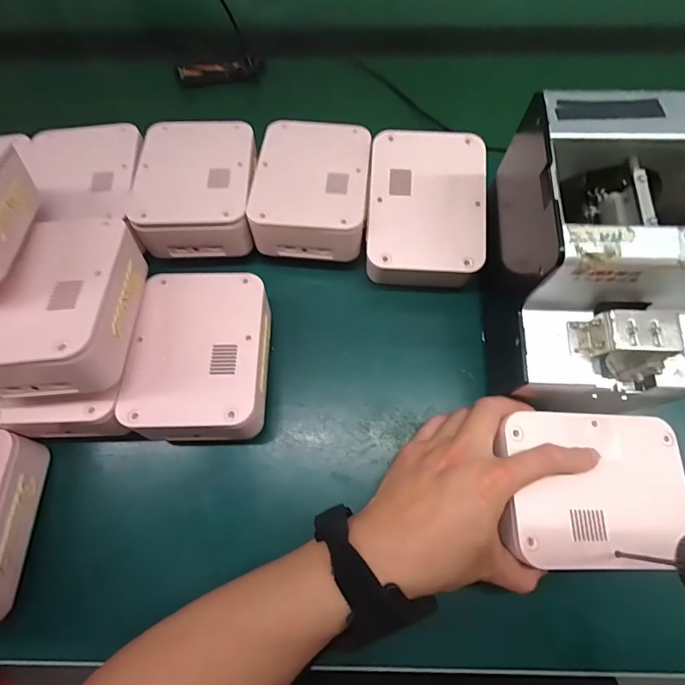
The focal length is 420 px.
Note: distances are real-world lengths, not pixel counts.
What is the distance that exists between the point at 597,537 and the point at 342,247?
0.280 m

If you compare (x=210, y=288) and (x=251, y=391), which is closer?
(x=251, y=391)

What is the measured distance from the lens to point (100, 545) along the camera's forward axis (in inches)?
13.16

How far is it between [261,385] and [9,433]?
0.187m

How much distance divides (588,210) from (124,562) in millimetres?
456

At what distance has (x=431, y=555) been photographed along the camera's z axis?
0.240m

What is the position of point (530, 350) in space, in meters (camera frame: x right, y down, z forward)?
(0.128, 0.005, 0.285)

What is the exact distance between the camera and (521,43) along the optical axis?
541 mm

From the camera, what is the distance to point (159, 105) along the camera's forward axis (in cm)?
67.2

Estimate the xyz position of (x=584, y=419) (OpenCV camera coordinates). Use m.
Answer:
(0.172, 0.055, 0.297)

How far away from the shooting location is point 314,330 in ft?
1.230

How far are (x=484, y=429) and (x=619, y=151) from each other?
200 millimetres

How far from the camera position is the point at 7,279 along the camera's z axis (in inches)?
10.53

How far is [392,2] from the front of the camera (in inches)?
30.82

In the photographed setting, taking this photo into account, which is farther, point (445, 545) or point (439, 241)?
point (439, 241)

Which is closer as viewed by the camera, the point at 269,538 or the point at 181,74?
the point at 269,538

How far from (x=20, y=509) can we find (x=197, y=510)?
0.122 meters

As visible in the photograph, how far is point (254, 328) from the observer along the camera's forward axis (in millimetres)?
323

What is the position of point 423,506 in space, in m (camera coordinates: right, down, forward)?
(0.049, 0.098, 0.252)

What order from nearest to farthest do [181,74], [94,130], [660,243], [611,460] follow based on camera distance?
[660,243]
[611,460]
[94,130]
[181,74]

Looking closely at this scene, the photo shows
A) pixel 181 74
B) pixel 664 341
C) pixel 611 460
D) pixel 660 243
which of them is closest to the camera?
pixel 660 243

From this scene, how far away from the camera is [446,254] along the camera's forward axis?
347 mm
